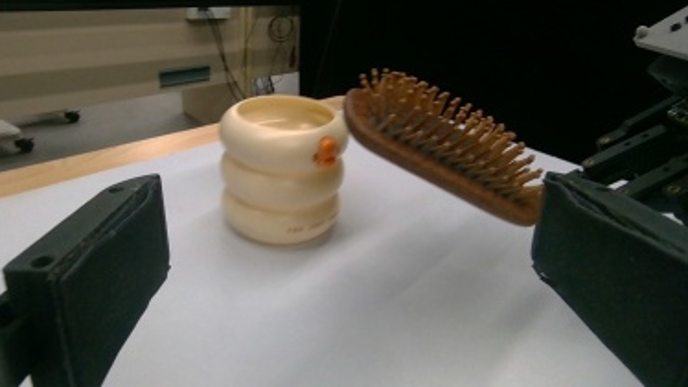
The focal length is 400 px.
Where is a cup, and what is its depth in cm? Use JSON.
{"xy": [282, 170], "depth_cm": 28.6}
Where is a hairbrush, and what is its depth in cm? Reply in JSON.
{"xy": [444, 144], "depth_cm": 21.6}
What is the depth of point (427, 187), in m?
0.430
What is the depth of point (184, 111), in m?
2.212
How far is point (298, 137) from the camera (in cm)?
28.0
